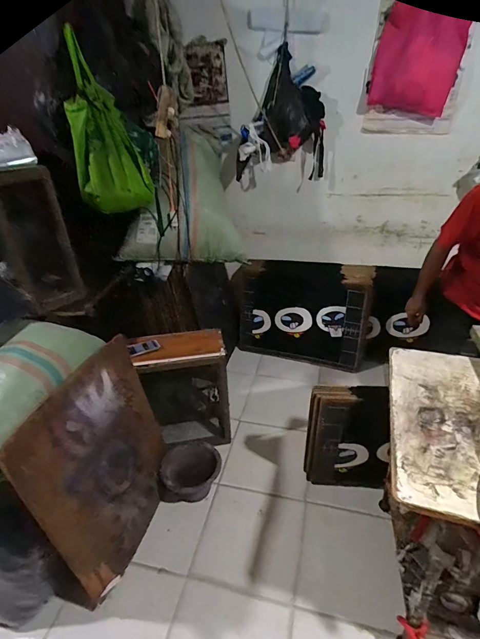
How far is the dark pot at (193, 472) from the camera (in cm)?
168.0
